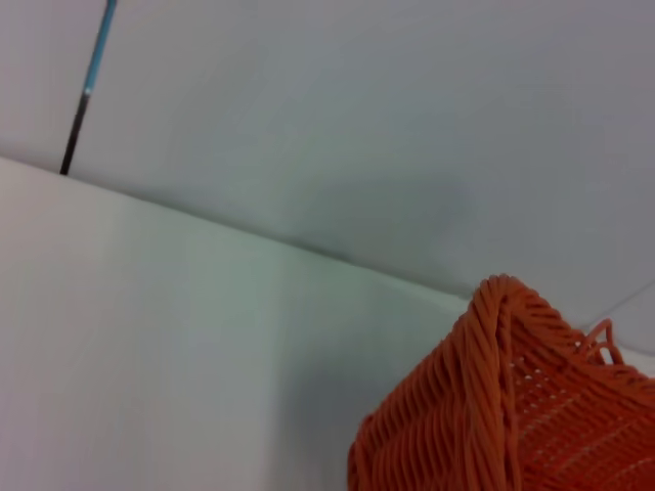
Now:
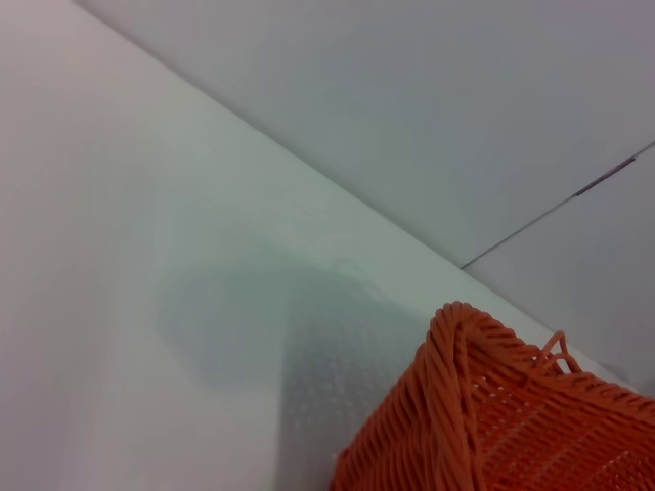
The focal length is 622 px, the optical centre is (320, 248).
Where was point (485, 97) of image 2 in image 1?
[577, 209]
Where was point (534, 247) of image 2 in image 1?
[648, 309]
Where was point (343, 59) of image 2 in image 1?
[432, 202]
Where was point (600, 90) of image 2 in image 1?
out of view
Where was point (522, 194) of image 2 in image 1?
[628, 274]
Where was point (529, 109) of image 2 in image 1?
[623, 212]
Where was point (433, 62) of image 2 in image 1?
[520, 191]
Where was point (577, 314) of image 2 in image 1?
out of view
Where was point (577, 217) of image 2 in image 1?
out of view
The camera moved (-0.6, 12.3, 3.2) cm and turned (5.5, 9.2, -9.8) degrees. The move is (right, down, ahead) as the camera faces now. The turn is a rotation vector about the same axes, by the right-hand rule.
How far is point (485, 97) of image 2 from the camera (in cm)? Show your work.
Match in image 1: (577, 209)
Lens distortion: small
Without the rotation = (577, 209) rotated by (-5.5, -9.2, 9.8) degrees = (465, 303)
Disparity in y = 303 - 97 = 206 px
Pixels from centre = 303 - 248 = 55 px
Depth = (focal length * move down - pixels from centre * move ahead) / disparity = (622 * 12.3 - 55 * 3.2) / 206 = (7650.6 - 176) / 206 = 7474.6 / 206 = 36.3 cm
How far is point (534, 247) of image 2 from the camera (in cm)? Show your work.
Match in image 1: (648, 309)
Lens distortion: small
Without the rotation = (648, 309) rotated by (-5.5, -9.2, 9.8) degrees = (515, 408)
Disparity in y = 408 - 247 = 161 px
Pixels from centre = 408 - 248 = 160 px
Depth = (focal length * move down - pixels from centre * move ahead) / disparity = (622 * 12.3 - 160 * 3.2) / 161 = (7650.6 - 512) / 161 = 7138.6 / 161 = 44.3 cm
